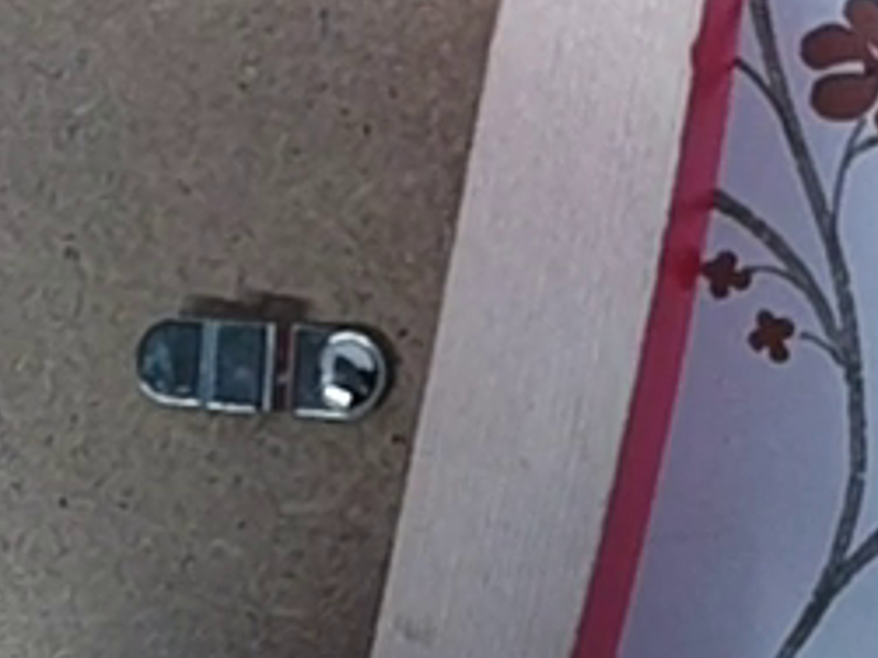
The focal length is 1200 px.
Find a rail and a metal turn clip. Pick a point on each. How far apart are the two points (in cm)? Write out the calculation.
Rail: at (536, 341), depth ≈ 9.2 cm
Metal turn clip: at (271, 362), depth ≈ 10.9 cm
Difference in the image plane ≈ 2.1 cm
Depth difference = 10.9 - 9.2 = 1.7 cm
Total distance = √(difference in the image plane² + depth difference²) = √(2.1² + 1.7²) = 2.7 cm
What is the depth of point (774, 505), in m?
0.097
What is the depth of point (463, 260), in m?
0.095
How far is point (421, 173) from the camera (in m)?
0.103
